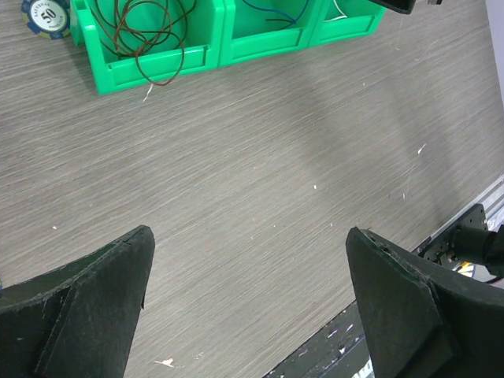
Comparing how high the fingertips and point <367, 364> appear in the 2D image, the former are higher.
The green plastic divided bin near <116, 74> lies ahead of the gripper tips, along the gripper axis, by 0.18m.
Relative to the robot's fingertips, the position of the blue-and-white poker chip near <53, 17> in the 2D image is higher.
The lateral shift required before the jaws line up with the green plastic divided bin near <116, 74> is 0.12m to the left.
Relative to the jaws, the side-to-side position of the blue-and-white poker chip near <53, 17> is 0.18m to the left.
